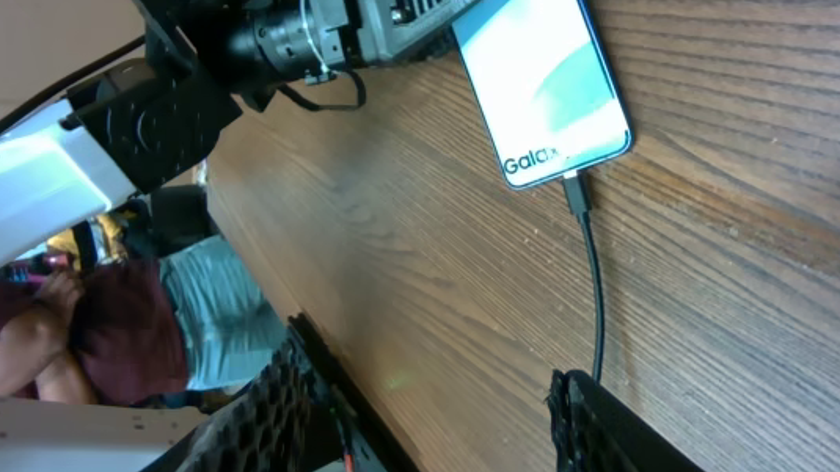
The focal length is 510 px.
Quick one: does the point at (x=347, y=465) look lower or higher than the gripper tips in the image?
Lower.
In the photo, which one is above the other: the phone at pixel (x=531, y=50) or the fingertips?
The phone at pixel (x=531, y=50).
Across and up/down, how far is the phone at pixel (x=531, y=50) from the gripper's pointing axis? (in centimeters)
4.9 centimeters to the right, 3.4 centimeters up.
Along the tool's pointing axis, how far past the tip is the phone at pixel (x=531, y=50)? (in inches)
8.4 inches.
